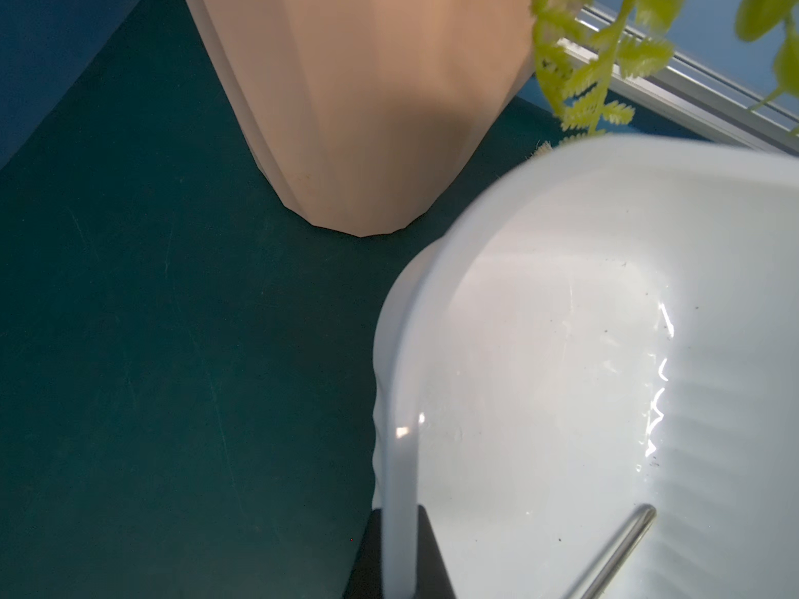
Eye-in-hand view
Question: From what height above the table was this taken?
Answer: 23.1cm.

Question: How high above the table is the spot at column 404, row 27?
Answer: 15.1cm.

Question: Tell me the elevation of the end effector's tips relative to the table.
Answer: 12.8cm.

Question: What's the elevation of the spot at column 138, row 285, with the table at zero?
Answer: 0.0cm.

